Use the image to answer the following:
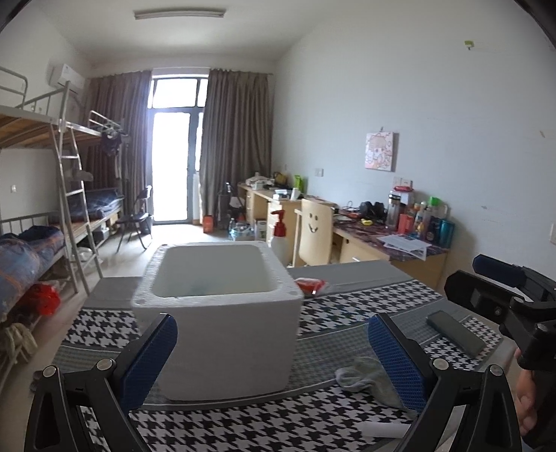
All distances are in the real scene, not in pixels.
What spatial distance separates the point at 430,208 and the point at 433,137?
0.456 metres

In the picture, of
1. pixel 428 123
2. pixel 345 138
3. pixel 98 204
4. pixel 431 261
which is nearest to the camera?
pixel 431 261

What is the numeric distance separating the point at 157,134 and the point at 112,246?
1.924 m

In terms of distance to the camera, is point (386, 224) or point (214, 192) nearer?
point (386, 224)

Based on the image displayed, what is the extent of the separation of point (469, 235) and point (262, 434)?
1306 mm

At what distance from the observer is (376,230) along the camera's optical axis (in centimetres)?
122.3

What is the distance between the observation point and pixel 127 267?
6.651ft

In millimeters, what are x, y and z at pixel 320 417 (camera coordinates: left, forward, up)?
(-57, 214, -237)

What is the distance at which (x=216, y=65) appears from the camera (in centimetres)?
312.4

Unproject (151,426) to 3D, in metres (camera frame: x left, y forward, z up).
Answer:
(0.151, 0.164, -0.234)

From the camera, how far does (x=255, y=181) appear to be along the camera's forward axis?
3.153m

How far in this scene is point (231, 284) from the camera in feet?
1.169

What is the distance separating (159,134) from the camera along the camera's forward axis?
10.618ft

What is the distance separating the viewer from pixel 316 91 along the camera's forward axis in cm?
235.6

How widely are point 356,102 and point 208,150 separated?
248.5 cm

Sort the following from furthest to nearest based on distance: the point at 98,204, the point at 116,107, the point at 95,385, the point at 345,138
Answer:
the point at 116,107 → the point at 98,204 → the point at 345,138 → the point at 95,385

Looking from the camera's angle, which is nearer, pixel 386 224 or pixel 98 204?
pixel 386 224

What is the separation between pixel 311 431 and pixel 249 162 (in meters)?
3.822

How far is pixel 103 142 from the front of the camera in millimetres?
2056

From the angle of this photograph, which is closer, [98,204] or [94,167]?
[98,204]

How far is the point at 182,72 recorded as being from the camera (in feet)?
9.837

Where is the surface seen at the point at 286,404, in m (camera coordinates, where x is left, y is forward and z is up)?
(-0.012, 0.234, -0.229)

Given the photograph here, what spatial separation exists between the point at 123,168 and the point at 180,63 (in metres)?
1.969
